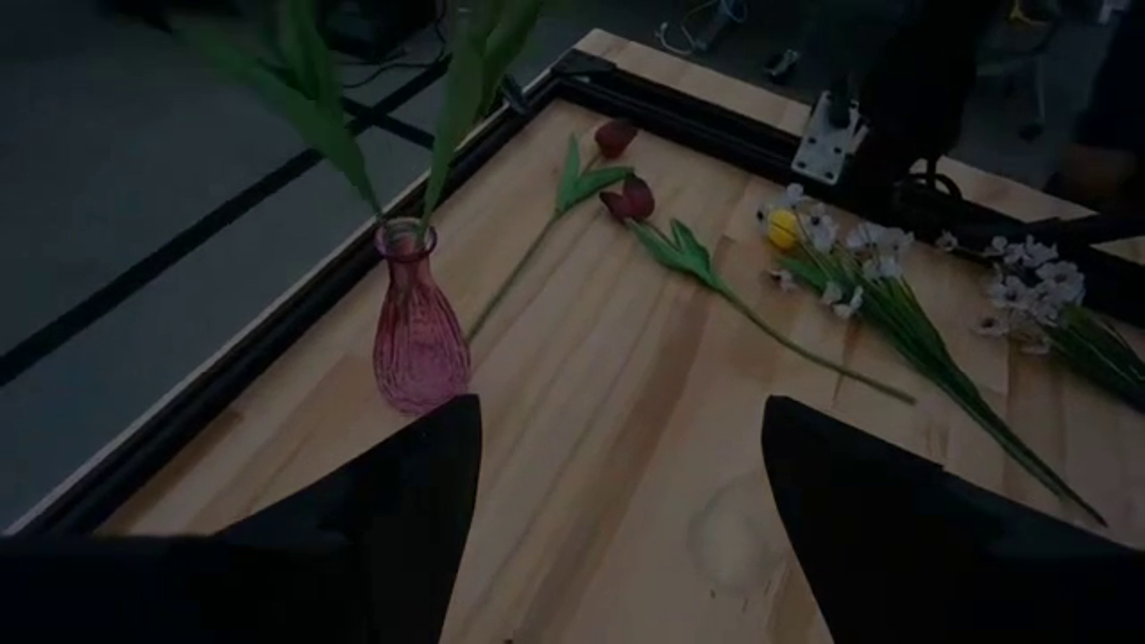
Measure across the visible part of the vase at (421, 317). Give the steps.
Physical size ~ 5.0 cm
Edges: (380, 317), (457, 317)
Size in the image = 457 - 380 = 77 px
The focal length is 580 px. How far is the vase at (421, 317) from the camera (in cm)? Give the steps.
Distance from the camera = focal length * physical size / size in the image = 580 * 5.0 / 77 = 37.7 cm
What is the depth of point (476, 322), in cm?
47.9
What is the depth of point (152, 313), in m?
1.43
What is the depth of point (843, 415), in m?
0.47
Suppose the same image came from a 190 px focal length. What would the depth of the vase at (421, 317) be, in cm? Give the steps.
Distance from the camera = focal length * physical size / size in the image = 190 * 5.0 / 77 = 12.3 cm
